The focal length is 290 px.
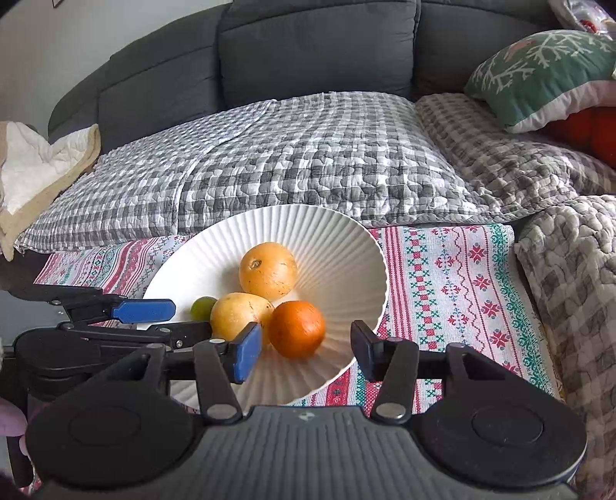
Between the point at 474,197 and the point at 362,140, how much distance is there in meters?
0.168

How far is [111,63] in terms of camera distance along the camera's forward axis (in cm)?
76.0

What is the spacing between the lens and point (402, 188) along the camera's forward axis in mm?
273

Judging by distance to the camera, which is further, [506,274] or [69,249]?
[69,249]

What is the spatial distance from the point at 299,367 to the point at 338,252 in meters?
0.106

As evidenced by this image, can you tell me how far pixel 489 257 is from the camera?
21.9cm

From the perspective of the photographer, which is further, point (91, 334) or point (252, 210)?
point (252, 210)

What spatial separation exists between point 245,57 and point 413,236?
736 millimetres

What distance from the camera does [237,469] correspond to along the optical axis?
3.9 cm

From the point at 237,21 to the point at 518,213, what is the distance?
35.13 inches

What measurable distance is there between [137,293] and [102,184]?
1.089 ft

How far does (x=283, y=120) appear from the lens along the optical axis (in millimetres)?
532

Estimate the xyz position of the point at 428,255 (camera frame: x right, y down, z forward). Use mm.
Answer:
(107, -5, 236)

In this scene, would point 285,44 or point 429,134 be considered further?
point 285,44

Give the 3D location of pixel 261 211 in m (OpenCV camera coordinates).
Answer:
(-0.046, -0.052, 0.296)

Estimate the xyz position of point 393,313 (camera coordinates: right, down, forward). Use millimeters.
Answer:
(69, 41, 216)

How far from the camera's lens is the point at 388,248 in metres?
0.251

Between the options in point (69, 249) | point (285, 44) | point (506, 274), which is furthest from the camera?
point (285, 44)

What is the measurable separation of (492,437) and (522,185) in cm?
28.4

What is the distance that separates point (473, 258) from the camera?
0.224 meters

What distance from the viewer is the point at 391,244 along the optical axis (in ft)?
0.823

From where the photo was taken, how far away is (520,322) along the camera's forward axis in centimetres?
17.6

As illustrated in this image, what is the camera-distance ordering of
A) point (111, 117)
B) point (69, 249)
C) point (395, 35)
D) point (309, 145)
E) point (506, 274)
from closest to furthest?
1. point (506, 274)
2. point (309, 145)
3. point (69, 249)
4. point (395, 35)
5. point (111, 117)
